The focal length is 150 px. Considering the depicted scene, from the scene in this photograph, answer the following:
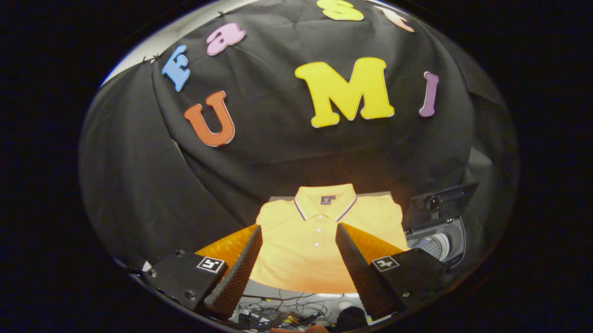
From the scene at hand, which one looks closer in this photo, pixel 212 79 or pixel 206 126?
pixel 212 79

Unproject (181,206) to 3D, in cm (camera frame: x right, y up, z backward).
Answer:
(-69.7, -25.1, -63.1)

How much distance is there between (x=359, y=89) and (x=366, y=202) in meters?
0.471

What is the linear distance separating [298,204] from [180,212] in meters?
0.751

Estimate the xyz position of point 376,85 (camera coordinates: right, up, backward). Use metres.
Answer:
(0.298, 0.378, -0.440)

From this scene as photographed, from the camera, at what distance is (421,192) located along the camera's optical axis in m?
0.748

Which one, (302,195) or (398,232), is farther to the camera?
(302,195)

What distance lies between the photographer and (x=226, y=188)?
90.8 cm

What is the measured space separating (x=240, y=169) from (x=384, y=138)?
30.35 inches

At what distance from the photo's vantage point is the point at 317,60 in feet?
1.348

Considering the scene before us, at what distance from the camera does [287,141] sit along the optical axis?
2.195 ft

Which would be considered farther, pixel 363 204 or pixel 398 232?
pixel 363 204

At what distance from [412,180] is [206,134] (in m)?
1.223

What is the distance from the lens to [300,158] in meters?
0.719

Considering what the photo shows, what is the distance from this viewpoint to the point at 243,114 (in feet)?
1.945

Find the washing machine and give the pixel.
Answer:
(437, 243)

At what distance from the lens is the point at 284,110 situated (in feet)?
1.881

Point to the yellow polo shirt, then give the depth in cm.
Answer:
[311,231], 31.3 cm

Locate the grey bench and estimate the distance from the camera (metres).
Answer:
[383, 193], 0.363 metres

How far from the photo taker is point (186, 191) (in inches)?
26.80
